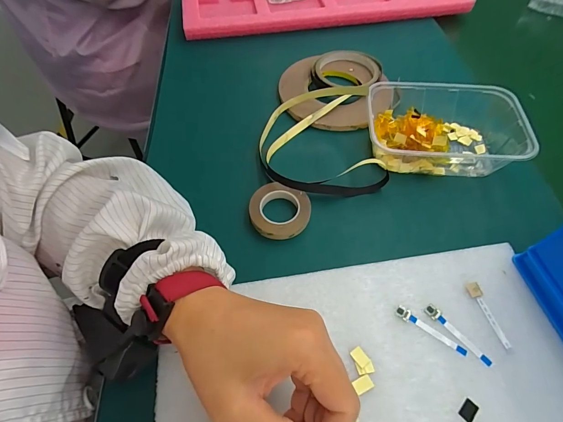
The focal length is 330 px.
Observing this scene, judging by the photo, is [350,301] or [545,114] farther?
[545,114]

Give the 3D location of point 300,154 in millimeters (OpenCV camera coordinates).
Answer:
(23, -68, 392)

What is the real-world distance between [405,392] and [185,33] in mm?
560

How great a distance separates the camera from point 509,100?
368 millimetres

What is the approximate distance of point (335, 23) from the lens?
0.536 metres

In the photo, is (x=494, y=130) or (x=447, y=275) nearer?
(x=447, y=275)

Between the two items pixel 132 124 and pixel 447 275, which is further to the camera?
pixel 132 124

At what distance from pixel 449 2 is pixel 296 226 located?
493mm

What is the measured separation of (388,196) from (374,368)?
0.582 feet

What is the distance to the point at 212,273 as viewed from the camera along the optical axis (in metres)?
0.249

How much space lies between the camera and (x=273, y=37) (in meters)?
0.520

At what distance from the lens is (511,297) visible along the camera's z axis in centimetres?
28.9

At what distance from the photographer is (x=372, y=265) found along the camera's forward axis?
0.304 metres

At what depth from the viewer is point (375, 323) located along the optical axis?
0.275 m

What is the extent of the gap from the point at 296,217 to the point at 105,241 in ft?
0.557

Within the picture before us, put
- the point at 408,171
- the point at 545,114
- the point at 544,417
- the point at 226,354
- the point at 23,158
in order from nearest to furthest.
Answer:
the point at 226,354
the point at 544,417
the point at 23,158
the point at 408,171
the point at 545,114

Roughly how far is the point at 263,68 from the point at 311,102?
0.123 m

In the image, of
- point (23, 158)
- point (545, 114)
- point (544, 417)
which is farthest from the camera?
point (545, 114)

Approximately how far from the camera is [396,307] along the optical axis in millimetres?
281

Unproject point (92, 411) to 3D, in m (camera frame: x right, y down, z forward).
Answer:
(-0.153, 0.163, 0.267)

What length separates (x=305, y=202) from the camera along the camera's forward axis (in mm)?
338

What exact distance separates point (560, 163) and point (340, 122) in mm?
275

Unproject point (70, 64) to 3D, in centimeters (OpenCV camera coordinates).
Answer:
(-50.5, -35.2, 78.7)
